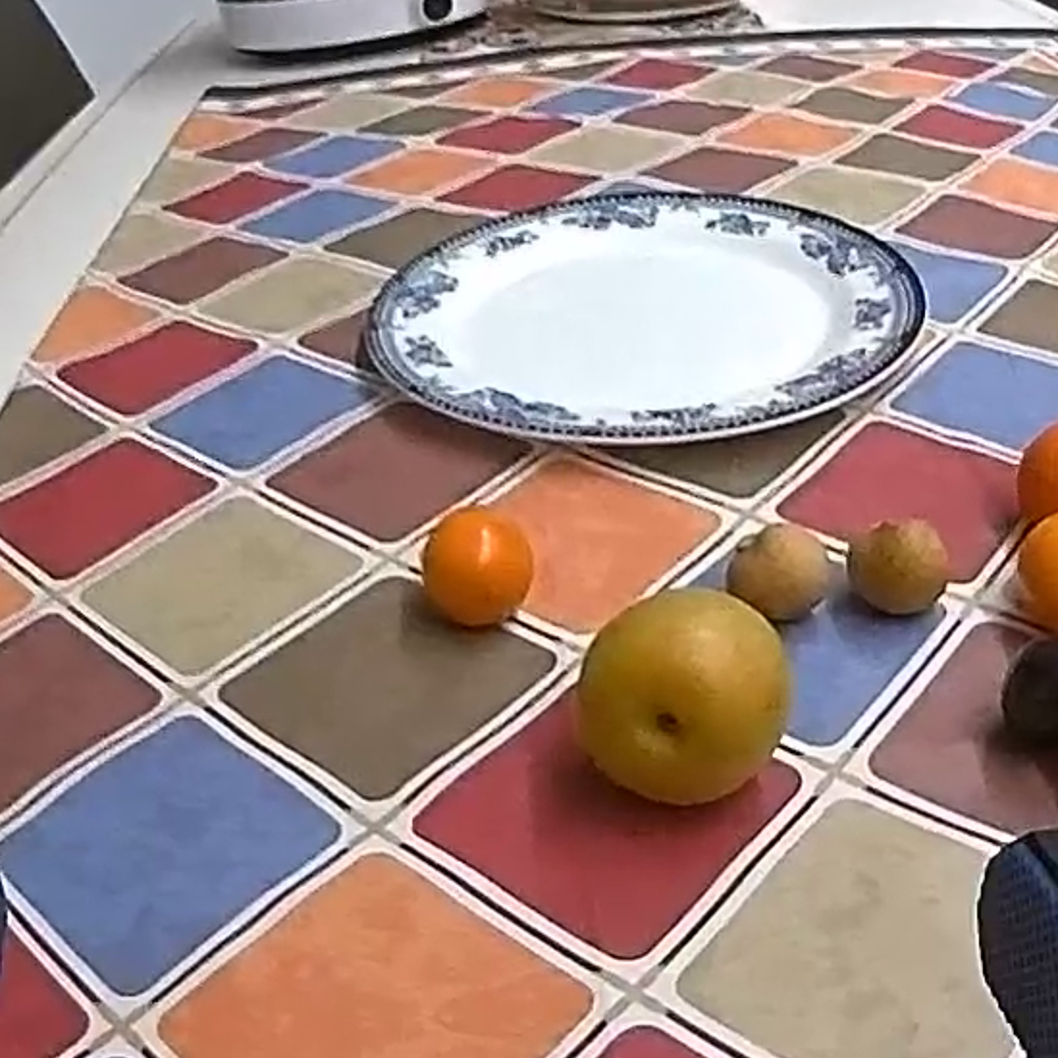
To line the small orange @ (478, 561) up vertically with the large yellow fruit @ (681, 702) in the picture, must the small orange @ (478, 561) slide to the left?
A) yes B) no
B
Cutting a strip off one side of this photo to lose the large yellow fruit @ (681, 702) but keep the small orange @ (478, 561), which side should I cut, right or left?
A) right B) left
A
